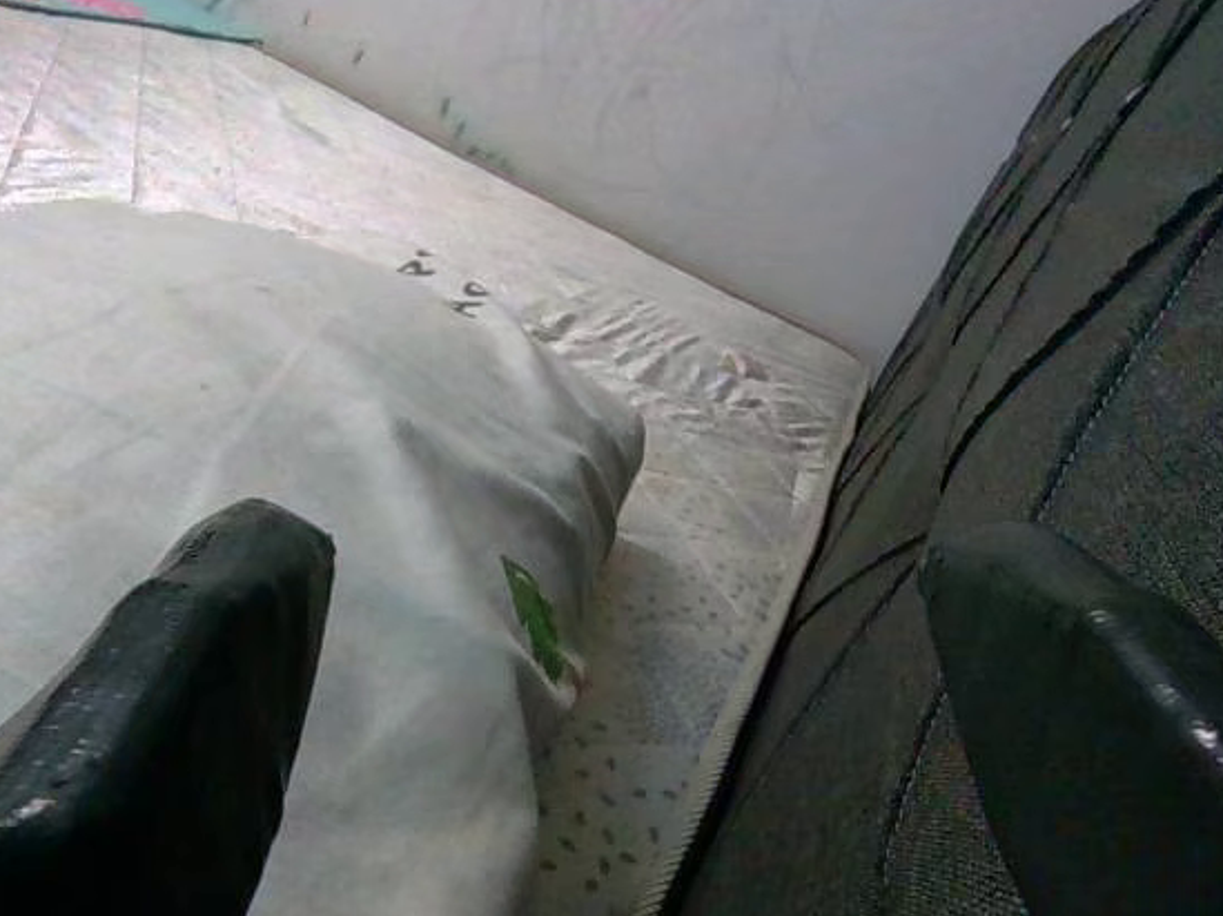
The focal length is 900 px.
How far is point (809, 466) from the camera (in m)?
0.881
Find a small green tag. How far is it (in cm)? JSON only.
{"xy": [535, 611], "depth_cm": 30.7}
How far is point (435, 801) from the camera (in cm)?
20.4
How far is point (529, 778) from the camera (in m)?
0.226
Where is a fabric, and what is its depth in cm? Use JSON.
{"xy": [79, 377], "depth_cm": 24.8}
